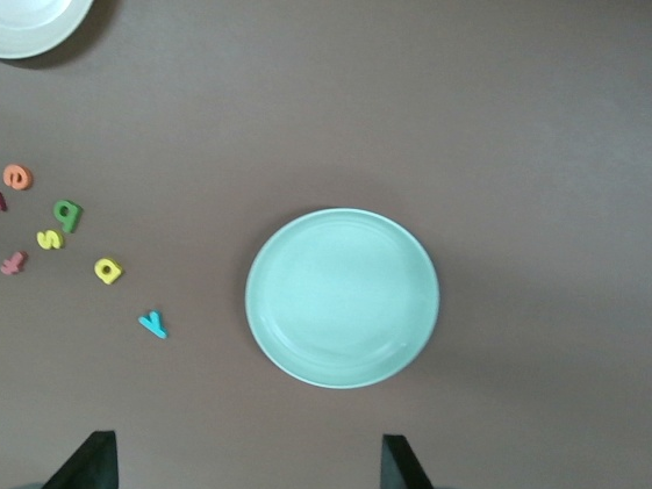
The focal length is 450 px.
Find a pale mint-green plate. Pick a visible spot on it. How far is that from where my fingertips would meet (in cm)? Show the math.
Where the fingertips would meet: pixel (253, 444), depth ≈ 16.4 cm
Pale mint-green plate: pixel (343, 295), depth ≈ 48.8 cm
Ahead = object depth − fingertip depth = 48.8 − 16.4 = 32.4 cm
Right of the fingertips ≈ 7.6 cm
Down from the fingertips ≈ -4.4 cm
Total distance = √(ahead² + right² + down²) = √(32.4² + 7.6² + (-4.4)²) = 33.6 cm
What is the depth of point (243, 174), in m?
0.46
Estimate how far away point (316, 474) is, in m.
0.56
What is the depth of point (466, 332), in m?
0.49
